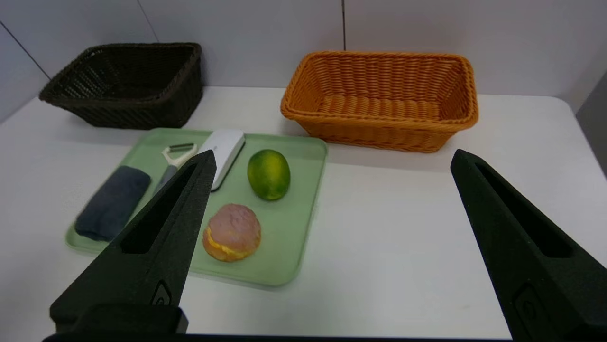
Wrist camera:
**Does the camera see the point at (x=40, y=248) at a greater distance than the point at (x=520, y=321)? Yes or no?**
Yes.

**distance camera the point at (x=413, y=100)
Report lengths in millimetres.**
578 mm.

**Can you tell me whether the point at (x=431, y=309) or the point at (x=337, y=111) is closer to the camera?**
The point at (x=431, y=309).

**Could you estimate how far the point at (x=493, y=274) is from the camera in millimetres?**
87 mm.

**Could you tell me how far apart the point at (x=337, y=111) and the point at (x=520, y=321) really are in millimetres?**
534 mm.

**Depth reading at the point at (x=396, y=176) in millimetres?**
474 mm.

